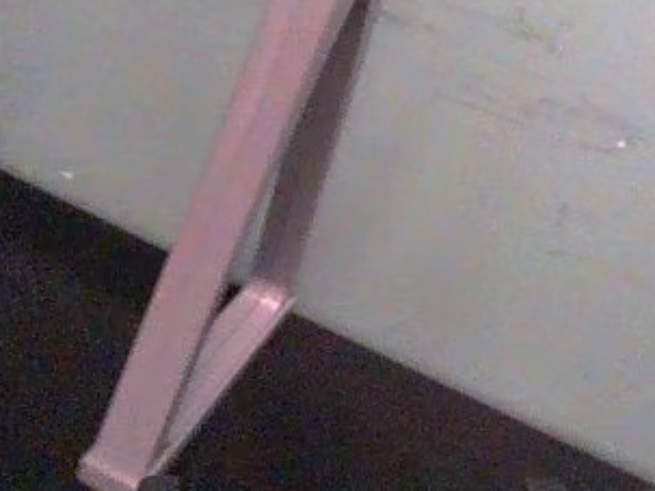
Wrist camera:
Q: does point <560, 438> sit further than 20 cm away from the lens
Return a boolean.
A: true
